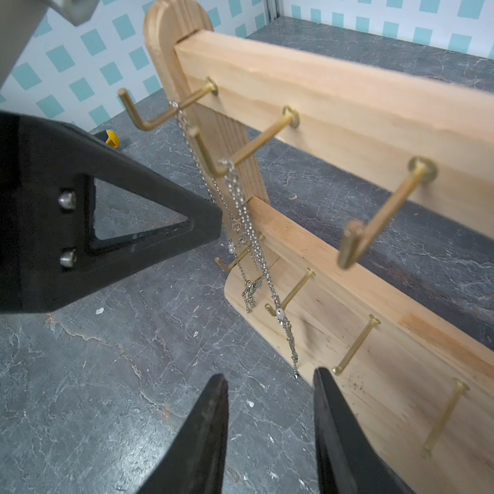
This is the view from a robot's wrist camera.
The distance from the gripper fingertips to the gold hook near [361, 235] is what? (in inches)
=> 2.7in
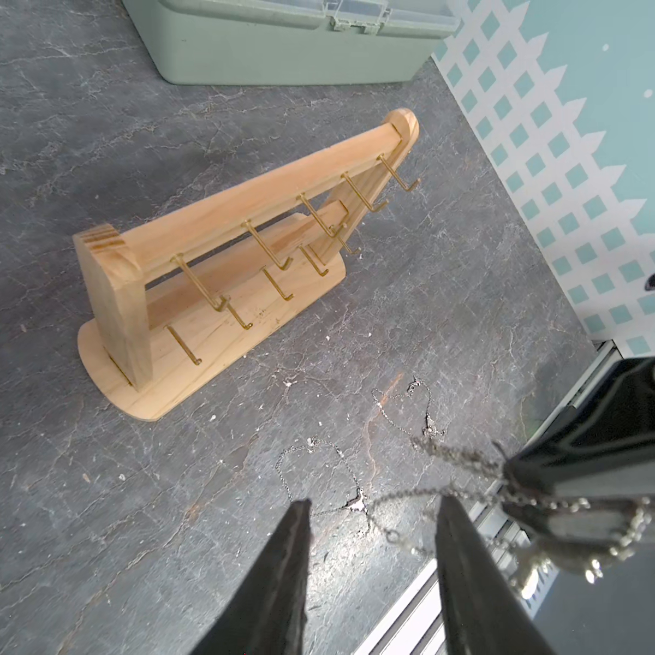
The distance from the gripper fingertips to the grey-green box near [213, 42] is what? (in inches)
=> 17.2in
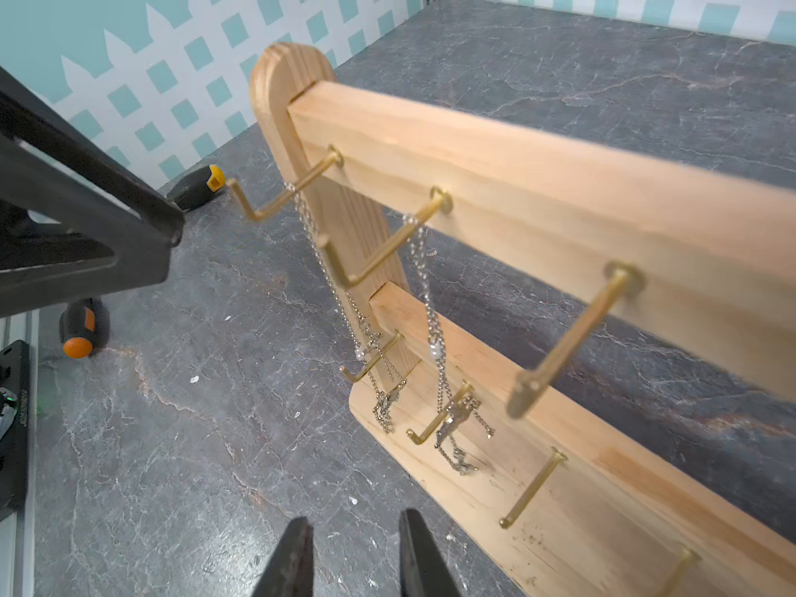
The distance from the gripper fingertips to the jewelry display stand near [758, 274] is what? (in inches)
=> 3.6in
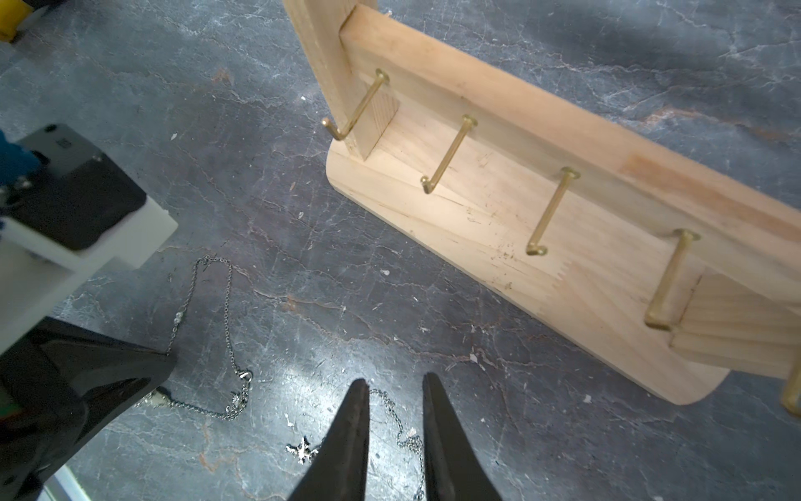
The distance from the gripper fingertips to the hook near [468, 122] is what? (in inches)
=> 4.0in
